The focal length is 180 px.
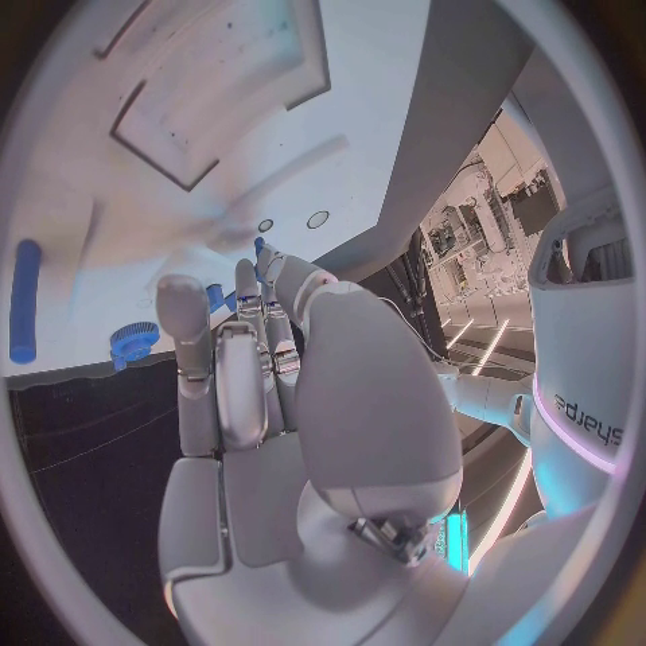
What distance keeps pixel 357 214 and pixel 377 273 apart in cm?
51.0

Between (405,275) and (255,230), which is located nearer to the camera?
(255,230)

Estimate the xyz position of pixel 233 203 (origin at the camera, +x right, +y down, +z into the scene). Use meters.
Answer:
(-0.051, -0.059, 0.096)

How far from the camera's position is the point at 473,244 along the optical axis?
232.5 centimetres

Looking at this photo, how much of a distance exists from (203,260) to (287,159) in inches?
3.51

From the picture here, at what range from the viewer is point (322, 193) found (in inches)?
5.20

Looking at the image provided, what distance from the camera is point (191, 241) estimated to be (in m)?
0.102

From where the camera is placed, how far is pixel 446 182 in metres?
0.208

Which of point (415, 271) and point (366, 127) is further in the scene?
point (415, 271)

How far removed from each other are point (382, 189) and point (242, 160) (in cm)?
14.9

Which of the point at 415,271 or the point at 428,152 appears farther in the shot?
the point at 415,271

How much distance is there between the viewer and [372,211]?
0.670 ft

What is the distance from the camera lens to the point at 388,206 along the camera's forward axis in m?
0.210

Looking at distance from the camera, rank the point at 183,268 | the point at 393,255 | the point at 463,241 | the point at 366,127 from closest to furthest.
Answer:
the point at 366,127, the point at 183,268, the point at 393,255, the point at 463,241

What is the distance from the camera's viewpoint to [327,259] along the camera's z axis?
0.281 m

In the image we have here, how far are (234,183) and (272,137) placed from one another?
2.9cm

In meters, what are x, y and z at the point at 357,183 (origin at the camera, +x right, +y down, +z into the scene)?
(0.036, -0.098, 0.141)

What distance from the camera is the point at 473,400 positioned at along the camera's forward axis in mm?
343

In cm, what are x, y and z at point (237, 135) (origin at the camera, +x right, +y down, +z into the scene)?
(-2.9, -5.6, 5.0)

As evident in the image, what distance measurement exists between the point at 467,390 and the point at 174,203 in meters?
0.580

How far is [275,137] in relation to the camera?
0.235 ft

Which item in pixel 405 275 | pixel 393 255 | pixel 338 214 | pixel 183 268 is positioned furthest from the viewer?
pixel 405 275

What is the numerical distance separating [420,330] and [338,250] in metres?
0.533
